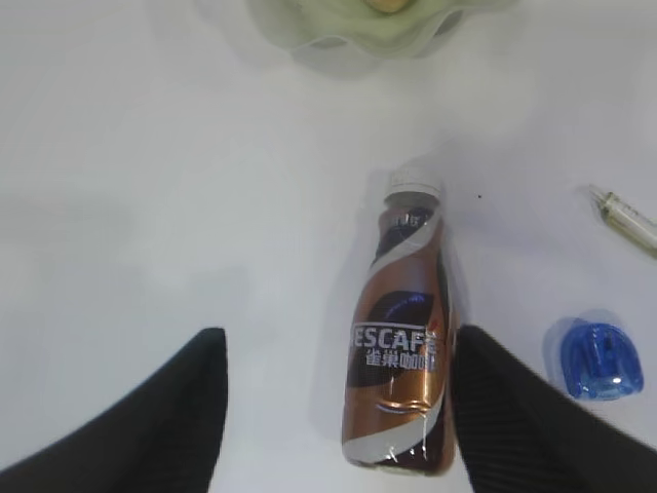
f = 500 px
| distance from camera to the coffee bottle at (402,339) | 0.249 meters. |
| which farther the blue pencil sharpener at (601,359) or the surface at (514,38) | The surface at (514,38). |
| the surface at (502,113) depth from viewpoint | 0.330 meters. |
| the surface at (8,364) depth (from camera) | 0.338 meters. |
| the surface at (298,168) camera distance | 0.342 meters. |
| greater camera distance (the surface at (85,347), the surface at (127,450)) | The surface at (85,347). |
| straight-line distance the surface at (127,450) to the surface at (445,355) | 0.205 meters. |
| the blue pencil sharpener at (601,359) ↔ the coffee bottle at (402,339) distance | 0.112 meters. |
